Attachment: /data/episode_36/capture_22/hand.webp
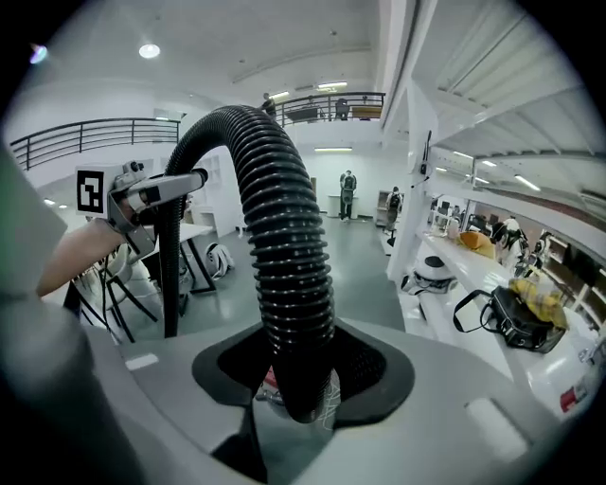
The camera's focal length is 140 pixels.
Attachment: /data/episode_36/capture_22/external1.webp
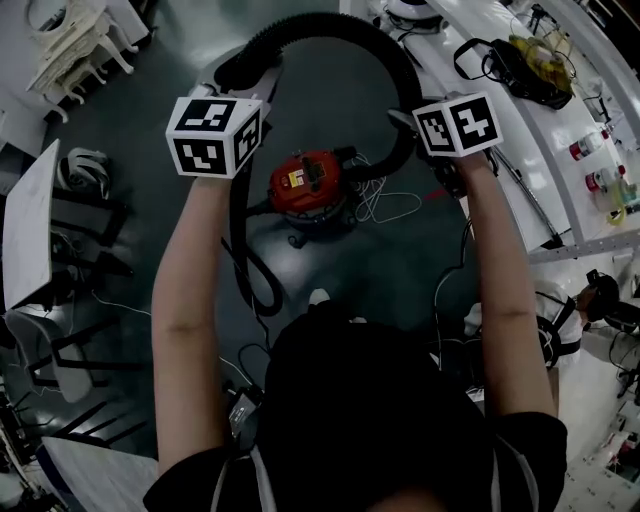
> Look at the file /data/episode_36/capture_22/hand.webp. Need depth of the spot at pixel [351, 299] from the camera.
Roughly 1.41 metres from the viewpoint.
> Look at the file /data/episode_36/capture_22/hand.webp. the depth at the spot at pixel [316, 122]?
It's 3.36 metres away.
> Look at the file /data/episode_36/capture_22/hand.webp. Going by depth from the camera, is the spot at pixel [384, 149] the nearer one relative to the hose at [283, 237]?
No.
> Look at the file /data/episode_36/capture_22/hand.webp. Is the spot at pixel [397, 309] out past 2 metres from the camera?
No.
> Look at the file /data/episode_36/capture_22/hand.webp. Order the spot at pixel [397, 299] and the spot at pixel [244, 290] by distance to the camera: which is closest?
The spot at pixel [397, 299], by the look of it.
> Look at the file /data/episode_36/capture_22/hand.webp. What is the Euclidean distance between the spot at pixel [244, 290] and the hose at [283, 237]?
Around 1.74 metres, point to point.
